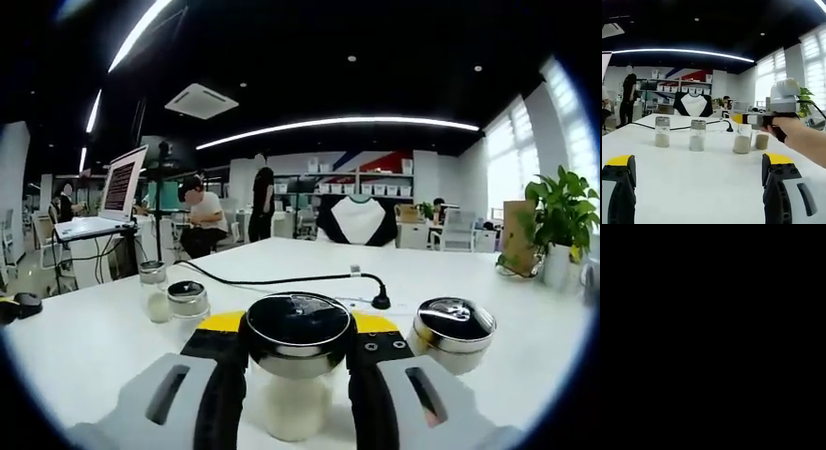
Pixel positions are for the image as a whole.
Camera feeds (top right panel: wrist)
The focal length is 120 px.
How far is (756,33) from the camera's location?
2.355 m

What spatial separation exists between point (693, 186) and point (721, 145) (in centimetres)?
23.1

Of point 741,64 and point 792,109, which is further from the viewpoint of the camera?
point 741,64

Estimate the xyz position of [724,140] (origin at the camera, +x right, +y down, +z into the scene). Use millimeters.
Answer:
(45, 115, 461)

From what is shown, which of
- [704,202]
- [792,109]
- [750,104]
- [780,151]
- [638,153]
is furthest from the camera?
[750,104]

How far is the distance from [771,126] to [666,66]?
5.333m

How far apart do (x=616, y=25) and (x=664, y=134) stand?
2964 mm

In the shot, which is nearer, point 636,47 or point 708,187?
point 708,187

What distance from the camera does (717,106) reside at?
3.212 meters

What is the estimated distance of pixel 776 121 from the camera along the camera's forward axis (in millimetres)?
226

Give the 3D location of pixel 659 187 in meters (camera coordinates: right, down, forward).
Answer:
(-0.084, 0.125, 0.148)

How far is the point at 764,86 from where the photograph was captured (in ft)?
12.058

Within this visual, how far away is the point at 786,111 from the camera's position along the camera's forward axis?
215 millimetres

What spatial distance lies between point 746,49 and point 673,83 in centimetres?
327.1

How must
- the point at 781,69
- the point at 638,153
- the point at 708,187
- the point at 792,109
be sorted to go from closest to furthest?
1. the point at 708,187
2. the point at 792,109
3. the point at 638,153
4. the point at 781,69

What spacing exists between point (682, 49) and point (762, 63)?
2809 mm

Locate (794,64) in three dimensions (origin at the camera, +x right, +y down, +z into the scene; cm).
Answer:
(204.7, -110.8, 225.5)

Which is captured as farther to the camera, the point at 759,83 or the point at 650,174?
the point at 759,83

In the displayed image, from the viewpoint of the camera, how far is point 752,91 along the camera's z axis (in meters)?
4.389

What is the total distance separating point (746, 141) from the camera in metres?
0.335

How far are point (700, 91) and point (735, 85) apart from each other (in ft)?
5.333

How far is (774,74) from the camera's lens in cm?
313.2

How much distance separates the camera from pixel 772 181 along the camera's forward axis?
0.071m
